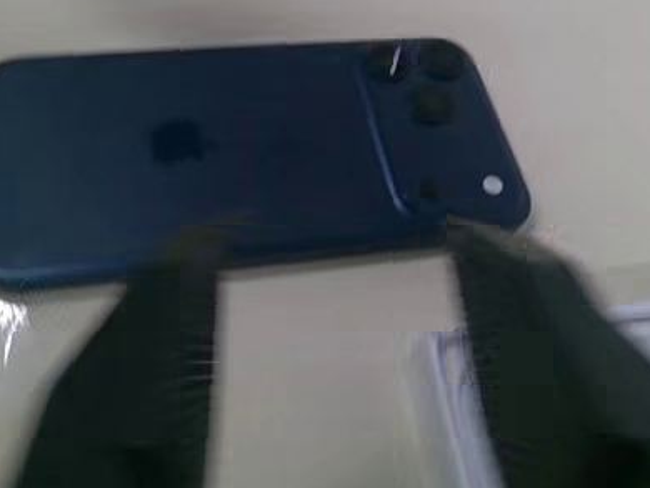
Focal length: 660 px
The surface at (29,57) has a depth from the camera of 19 centimetres.
From where the picture was taken, the surface at (452,177) is about 20 centimetres away.
Between the surface at (432,49) and the surface at (482,244), the one that comes first in depth is the surface at (482,244).
The surface at (12,65) sits 19 centimetres from the camera.
